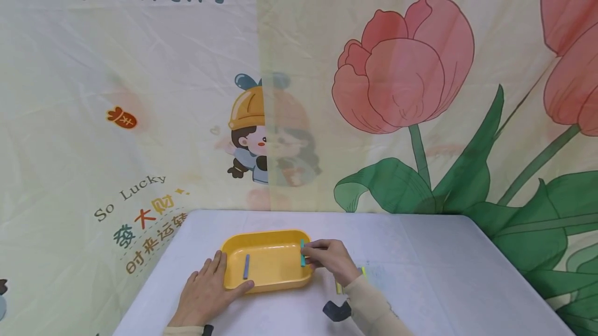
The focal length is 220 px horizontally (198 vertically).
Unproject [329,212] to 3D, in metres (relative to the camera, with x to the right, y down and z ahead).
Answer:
(0.105, 0.179, 0.798)

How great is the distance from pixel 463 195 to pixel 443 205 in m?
0.071

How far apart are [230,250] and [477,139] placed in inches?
29.22

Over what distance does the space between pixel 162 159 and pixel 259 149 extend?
11.02 inches

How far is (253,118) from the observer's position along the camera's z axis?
56.7 cm

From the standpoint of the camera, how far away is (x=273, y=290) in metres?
0.534

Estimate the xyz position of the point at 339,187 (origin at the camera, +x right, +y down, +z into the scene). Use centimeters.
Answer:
(12.5, 7.1, 70.3)

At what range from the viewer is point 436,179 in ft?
2.201

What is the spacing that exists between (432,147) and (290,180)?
0.409 m

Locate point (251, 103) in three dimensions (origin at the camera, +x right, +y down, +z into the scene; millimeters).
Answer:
(-121, -178, 541)

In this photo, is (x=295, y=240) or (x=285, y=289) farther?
(x=295, y=240)

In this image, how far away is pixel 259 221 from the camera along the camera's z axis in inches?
29.94

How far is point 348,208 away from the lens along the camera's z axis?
77.5 centimetres

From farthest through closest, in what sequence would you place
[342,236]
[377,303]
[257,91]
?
1. [342,236]
2. [257,91]
3. [377,303]

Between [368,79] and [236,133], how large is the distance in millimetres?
362

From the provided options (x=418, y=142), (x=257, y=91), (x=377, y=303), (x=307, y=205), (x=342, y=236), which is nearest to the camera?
(x=377, y=303)

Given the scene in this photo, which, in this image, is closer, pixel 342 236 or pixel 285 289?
pixel 285 289

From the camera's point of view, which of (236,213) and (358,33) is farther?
(236,213)

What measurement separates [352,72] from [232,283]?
0.628m

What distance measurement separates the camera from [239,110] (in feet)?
1.834

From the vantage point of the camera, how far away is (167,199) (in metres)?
0.724

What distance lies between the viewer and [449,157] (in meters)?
0.612

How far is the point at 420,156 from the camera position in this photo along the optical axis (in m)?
0.612
